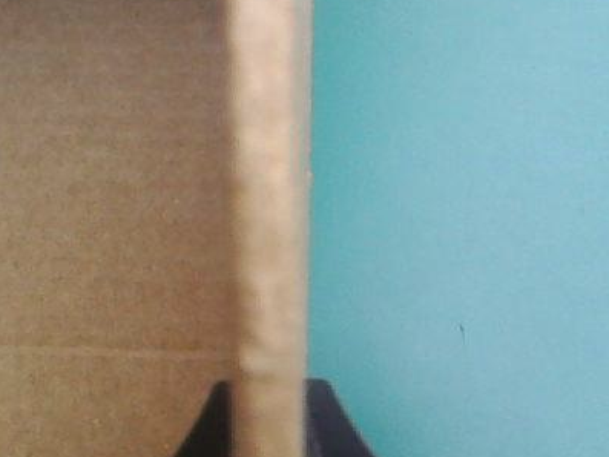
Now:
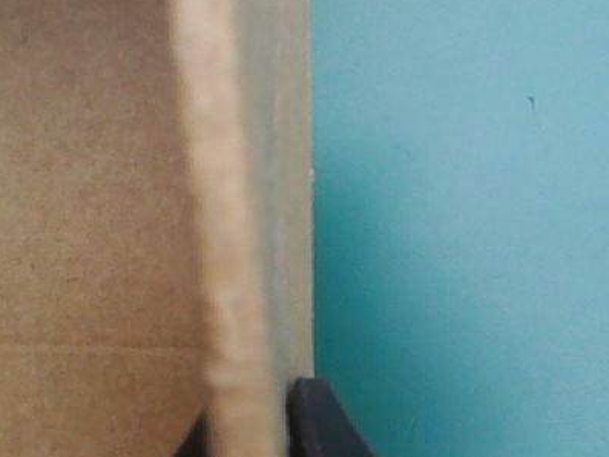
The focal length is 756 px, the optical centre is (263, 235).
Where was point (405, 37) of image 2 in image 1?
[383, 256]
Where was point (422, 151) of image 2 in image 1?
[382, 340]
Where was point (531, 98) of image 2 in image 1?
[466, 316]
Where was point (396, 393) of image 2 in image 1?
out of view
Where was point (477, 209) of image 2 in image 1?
[416, 390]
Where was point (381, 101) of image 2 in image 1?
[358, 299]
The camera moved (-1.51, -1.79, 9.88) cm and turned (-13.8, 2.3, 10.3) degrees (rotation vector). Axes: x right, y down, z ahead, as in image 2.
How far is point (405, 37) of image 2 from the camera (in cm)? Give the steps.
Same point in image 1: (383, 256)
Lens distortion: small
With the camera's turn undone = (383, 256) rotated by (13.8, -2.3, -10.3) degrees = (340, 53)
Disparity in x = 340 − 405 = -65 px
Pixels from centre = 340 − 263 = 77 px
Depth = (focal length × move right − pixels from centre × move ahead) ÷ disparity = (756 × (-1.51) − 77 × 9.88) ÷ (-65) = (-1141.56 − 760.76) ÷ (-65) = -1902.32 ÷ (-65) = 29.3 cm
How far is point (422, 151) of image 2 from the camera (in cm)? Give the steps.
Same point in image 1: (382, 340)
Lens distortion: small
With the camera's turn undone = (382, 340) rotated by (13.8, -2.3, -10.3) degrees = (351, 138)
Disparity in x = 351 − 422 = -71 px
Pixels from centre = 351 − 263 = 88 px
Depth = (focal length × move right − pixels from centre × move ahead) ÷ disparity = (756 × (-1.51) − 88 × 9.88) ÷ (-71) = (-1141.56 − 869.44) ÷ (-71) = -2011 ÷ (-71) = 28.3 cm
